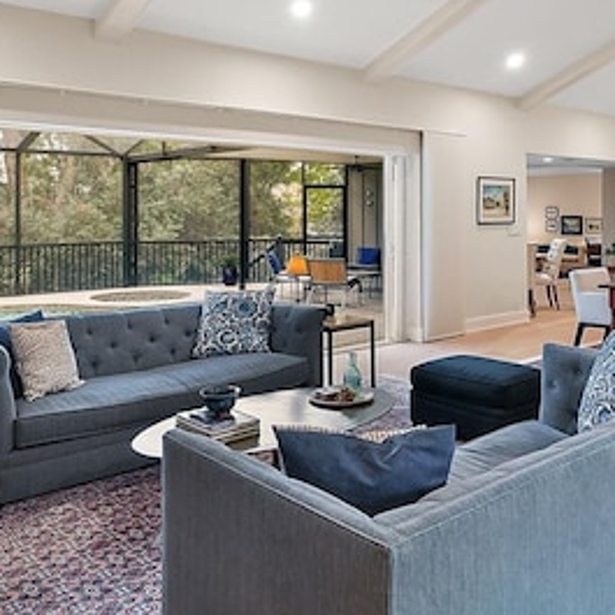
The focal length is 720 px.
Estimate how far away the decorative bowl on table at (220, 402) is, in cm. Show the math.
Endpoints: (200, 396), (240, 396)
Real size ≈ 17.5 cm
Size in the image = 240 − 200 = 40 px
Distance = focal length × real size ÷ size in the image = 720 × 17.5 ÷ 40 = 315.0 cm
